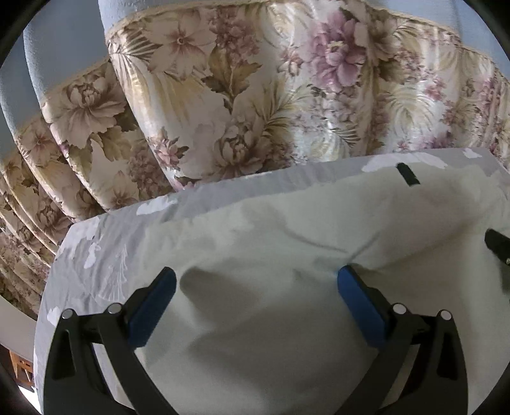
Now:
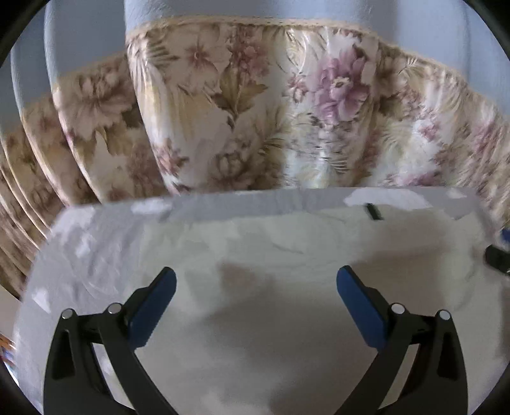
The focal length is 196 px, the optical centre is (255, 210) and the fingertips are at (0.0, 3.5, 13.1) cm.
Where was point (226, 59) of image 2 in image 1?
[211, 41]
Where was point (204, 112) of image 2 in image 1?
[197, 96]
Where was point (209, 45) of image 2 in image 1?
[192, 30]
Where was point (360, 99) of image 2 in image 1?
[359, 62]
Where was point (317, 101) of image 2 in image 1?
[314, 70]
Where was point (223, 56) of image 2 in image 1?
[208, 39]
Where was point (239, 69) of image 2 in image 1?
[228, 50]
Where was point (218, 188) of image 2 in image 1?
[225, 176]
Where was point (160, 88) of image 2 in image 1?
[146, 78]
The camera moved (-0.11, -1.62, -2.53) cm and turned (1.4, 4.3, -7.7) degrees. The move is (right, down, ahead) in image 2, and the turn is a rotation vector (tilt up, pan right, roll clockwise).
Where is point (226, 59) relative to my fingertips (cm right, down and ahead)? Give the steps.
Match in image 1: (211, 41)
Lens distortion: too large to triangulate
Depth by eye ≈ 20.4 cm
Right of the camera ≈ -4.0 cm
Down from the camera ≈ -20.2 cm
Offset = (right, down, depth) − fingertips = (-4.0, -20.2, 20.4) − (0.0, 3.5, 13.1) = (-4.0, -23.7, 7.3) cm
Between the fingers? no
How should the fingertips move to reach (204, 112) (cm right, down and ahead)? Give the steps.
Match in image 1: (197, 96)
Lens distortion: too large to triangulate
Depth by eye ≈ 22.9 cm
Right of the camera ≈ -6.7 cm
Down from the camera ≈ -12.8 cm
Offset = (right, down, depth) − fingertips = (-6.7, -12.8, 22.9) − (0.0, 3.5, 13.1) = (-6.7, -16.3, 9.8) cm
Between the fingers? no
